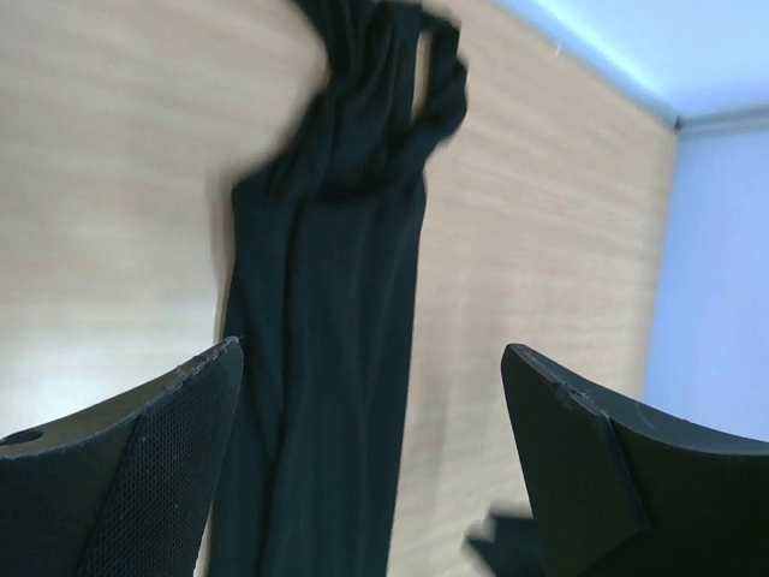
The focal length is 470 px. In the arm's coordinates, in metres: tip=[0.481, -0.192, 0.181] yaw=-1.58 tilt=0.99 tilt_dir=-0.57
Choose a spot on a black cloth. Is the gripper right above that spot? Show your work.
Black cloth: at (329, 215)
Where the gripper would land: (199, 303)
Offset right in the image ≈ 0.082 m
Offset up in the image ≈ 0.053 m
Image right, in the arm's axes = (cos(yaw), sin(yaw)) = (cos(-1.58), sin(-1.58)) = (-0.009, -1.000)
Image up, in the arm's axes = (-sin(yaw), cos(yaw)) = (1.000, -0.009)
Move = offset right × image right + offset up × image up = 0.082 × (-0.009, -1.000) + 0.053 × (1.000, -0.009) = (0.052, -0.082) m
New position = tip + move = (0.481, -0.192) + (0.052, -0.082) = (0.533, -0.274) m
Distance to move = √(0.052² + (-0.082)²) = 0.097 m
Lined up (within 0.02 m)? 0.097 ≥ 0.02, so no
